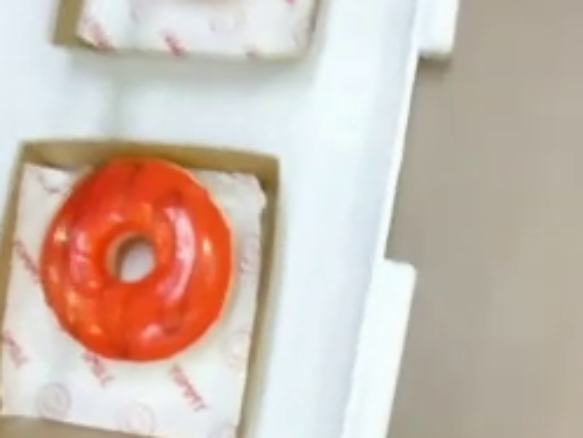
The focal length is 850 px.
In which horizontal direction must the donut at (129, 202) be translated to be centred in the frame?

right

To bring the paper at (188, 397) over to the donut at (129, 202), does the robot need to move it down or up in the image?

up

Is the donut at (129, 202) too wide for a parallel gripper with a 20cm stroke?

no

